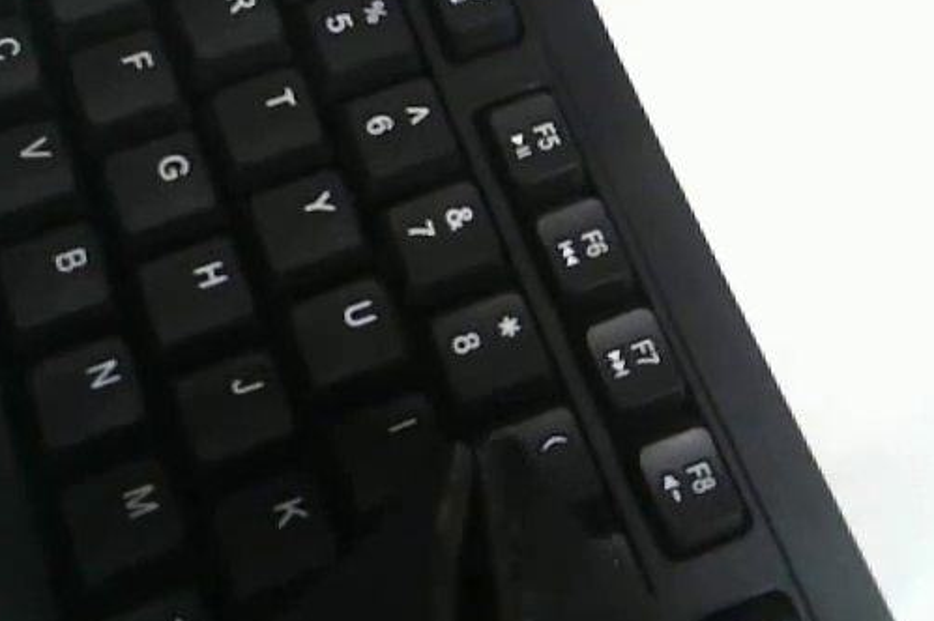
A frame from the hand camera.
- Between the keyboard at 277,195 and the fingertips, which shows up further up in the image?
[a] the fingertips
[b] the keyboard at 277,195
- b
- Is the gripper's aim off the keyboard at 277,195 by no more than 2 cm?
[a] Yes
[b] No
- b
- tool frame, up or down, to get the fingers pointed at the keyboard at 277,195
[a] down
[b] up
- b
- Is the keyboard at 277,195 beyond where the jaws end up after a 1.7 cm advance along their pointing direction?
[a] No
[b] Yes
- b
